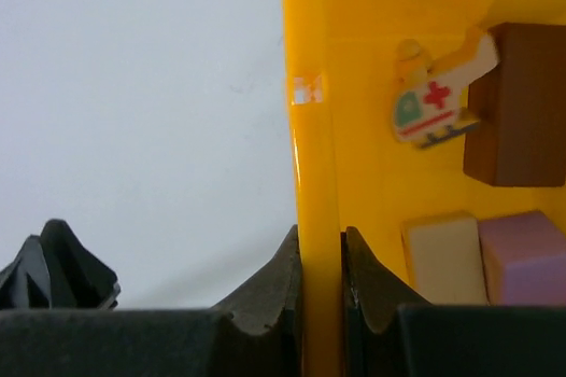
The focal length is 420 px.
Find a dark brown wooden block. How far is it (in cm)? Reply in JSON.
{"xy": [521, 101], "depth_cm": 16.5}
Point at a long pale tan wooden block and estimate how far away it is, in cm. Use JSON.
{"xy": [442, 245], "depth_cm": 18.1}
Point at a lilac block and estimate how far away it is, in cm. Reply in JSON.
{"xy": [531, 260], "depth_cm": 17.0}
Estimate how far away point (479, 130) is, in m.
0.176
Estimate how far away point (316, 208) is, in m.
0.104
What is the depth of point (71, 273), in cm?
28.5
